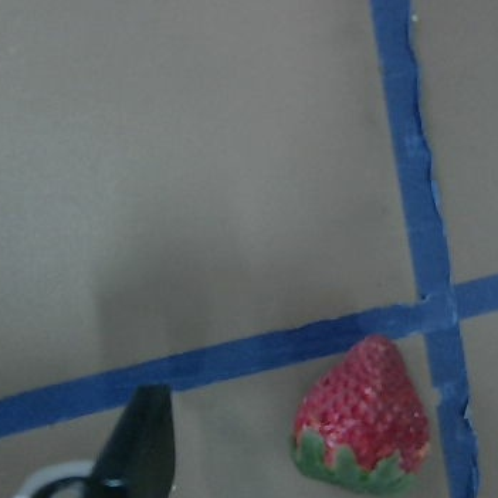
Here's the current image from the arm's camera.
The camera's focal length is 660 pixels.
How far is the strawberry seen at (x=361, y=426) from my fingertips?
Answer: The distance separating the strawberry seen at (x=361, y=426) from the fingertips is 1.5 centimetres.
